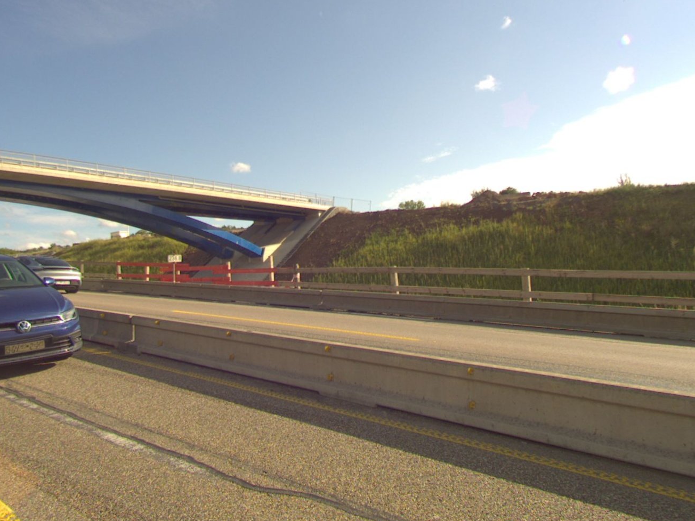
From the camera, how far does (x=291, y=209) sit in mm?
61772

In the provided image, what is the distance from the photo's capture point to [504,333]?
10.4 metres

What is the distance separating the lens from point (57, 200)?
43016 millimetres

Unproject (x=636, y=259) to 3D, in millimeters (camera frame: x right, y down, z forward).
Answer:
(20145, -98, 38698)

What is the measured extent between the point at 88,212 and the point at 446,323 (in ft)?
153

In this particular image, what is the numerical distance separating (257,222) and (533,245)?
35506mm

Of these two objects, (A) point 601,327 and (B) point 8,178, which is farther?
(B) point 8,178

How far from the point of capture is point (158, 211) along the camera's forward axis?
49.7m

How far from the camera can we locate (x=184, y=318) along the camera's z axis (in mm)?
11371

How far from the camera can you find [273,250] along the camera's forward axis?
204ft

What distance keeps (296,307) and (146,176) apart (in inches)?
1427

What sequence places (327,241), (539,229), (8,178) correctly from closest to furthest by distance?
1. (8,178)
2. (539,229)
3. (327,241)

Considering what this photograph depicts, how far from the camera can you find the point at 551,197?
50.9 m

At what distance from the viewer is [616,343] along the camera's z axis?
877 centimetres

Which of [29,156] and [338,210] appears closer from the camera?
[29,156]

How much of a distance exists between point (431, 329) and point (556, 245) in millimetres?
36678

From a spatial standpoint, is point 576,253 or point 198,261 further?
point 198,261

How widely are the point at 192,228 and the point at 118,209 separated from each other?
8265 mm

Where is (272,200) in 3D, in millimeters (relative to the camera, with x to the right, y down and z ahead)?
(-8541, -6553, 59172)

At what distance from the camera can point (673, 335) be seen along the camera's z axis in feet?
31.3

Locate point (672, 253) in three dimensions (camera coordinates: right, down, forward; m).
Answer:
(22.25, -0.48, 38.09)

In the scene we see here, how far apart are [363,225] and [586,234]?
80.8ft

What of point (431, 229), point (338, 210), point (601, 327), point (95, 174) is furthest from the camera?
point (338, 210)
